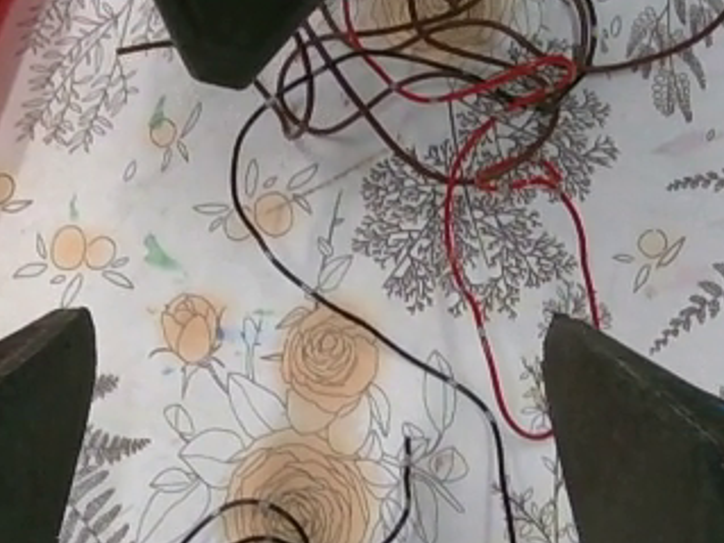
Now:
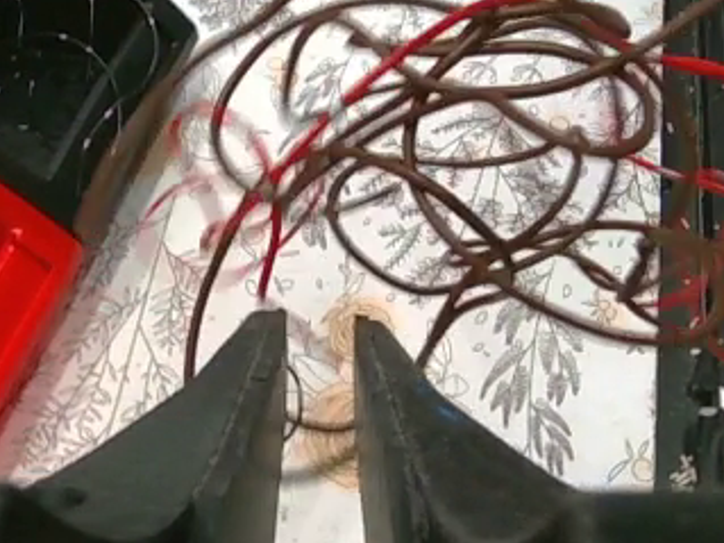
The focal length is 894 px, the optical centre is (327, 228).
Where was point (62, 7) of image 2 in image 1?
out of view
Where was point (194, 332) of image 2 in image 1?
out of view
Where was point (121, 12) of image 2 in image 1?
out of view
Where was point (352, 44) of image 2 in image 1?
out of view
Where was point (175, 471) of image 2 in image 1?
on the gripper
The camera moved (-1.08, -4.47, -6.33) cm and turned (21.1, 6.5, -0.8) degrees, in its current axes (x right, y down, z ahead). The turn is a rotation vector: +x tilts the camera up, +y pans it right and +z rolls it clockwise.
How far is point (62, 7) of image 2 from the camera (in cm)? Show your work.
Match in image 1: out of view, so can't triangulate
Depth ≈ 39.7 cm
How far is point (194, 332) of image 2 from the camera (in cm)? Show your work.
Match in image 1: out of view, so can't triangulate
Depth ≈ 35.3 cm
